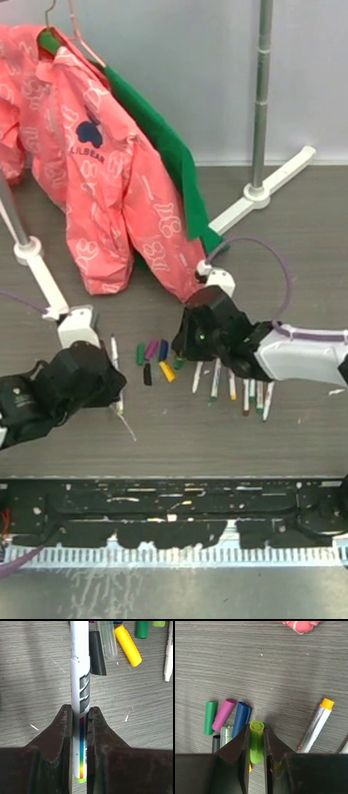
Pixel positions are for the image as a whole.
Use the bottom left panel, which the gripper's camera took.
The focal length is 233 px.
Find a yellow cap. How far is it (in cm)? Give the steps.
Position in the image: (128, 645)
Edge pixels: (117, 626), (138, 664)
Size in pixels = sqrt((138 - 117)^2 + (664 - 626)^2) = 43 px
True size ≈ 4.3 cm
Distance from the camera = focal length * true size / size in pixels = 233 * 4.3 / 43 = 23.3 cm
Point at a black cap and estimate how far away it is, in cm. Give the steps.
Position in the image: (97, 652)
Edge pixels: (96, 631), (98, 675)
Size in pixels = sqrt((98 - 96)^2 + (675 - 631)^2) = 44 px
True size ≈ 4.0 cm
Distance from the camera = focal length * true size / size in pixels = 233 * 4.0 / 44 = 21.2 cm
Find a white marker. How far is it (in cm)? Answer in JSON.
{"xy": [80, 657], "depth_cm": 11.6}
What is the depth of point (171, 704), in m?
0.260
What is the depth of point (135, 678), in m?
0.240
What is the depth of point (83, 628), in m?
0.113
